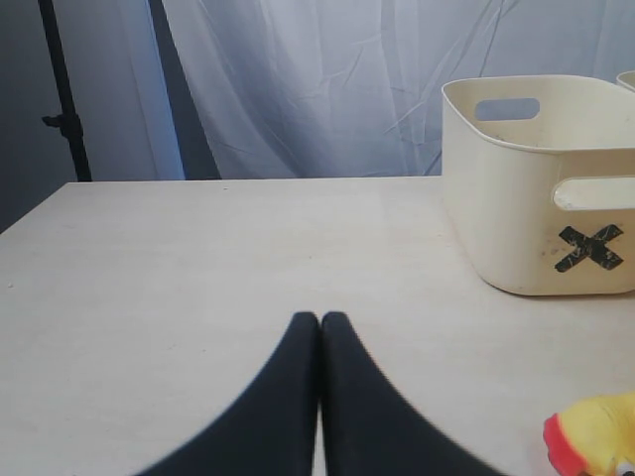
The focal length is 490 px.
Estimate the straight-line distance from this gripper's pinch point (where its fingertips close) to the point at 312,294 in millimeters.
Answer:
338

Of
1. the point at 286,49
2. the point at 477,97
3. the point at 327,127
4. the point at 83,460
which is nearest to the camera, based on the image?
the point at 83,460

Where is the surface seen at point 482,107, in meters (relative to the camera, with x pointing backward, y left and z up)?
(-0.697, -0.236, 0.154)

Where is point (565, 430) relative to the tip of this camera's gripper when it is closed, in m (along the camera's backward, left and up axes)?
(-0.168, -0.143, -0.093)

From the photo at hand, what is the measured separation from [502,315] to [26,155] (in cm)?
93.6

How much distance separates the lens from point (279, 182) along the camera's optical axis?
2.258 ft

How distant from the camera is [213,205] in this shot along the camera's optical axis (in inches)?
25.03

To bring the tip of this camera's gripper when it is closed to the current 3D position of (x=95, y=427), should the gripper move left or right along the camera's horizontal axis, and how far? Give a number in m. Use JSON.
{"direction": "left", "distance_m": 0.152}

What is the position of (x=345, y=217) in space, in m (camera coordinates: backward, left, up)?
(-0.585, -0.036, -0.002)

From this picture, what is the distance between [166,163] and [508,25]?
0.79m

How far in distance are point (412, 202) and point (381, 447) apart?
558 mm

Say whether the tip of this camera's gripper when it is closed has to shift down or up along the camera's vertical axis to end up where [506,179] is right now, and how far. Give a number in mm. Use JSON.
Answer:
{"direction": "up", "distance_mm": 60}

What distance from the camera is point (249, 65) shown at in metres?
0.84

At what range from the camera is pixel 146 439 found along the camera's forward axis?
1.069 feet

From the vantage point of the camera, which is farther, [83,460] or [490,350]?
[490,350]

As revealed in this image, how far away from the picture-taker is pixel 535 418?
32.3cm

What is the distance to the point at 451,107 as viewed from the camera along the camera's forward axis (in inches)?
18.74

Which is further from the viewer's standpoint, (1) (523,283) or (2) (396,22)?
(2) (396,22)

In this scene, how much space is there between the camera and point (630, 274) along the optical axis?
0.41 meters

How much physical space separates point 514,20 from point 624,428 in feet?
1.93

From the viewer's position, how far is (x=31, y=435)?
0.33 m

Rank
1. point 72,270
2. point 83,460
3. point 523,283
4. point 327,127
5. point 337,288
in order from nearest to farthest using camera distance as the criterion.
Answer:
1. point 83,460
2. point 523,283
3. point 337,288
4. point 72,270
5. point 327,127

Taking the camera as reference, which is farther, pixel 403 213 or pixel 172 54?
pixel 172 54

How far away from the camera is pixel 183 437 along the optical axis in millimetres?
325

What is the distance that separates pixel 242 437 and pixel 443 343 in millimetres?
348

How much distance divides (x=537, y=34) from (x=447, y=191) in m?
0.33

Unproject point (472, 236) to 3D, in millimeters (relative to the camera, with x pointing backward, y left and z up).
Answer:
(-456, -146, -19)
